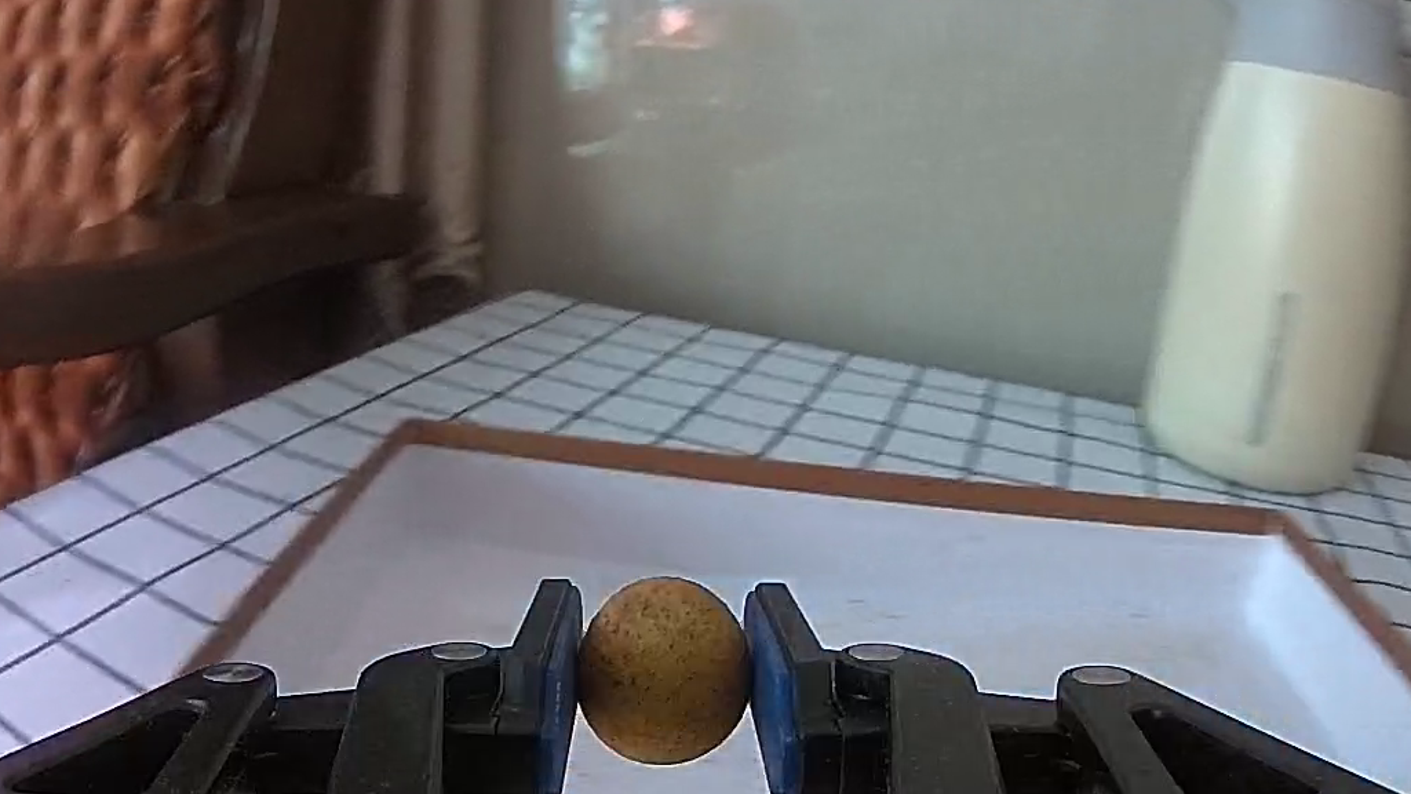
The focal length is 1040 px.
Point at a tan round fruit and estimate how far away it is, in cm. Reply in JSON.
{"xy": [662, 648], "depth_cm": 12.0}
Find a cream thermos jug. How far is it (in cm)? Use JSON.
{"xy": [1289, 257], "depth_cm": 45.0}
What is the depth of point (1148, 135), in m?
0.595
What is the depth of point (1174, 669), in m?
0.316
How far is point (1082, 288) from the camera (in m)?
0.633
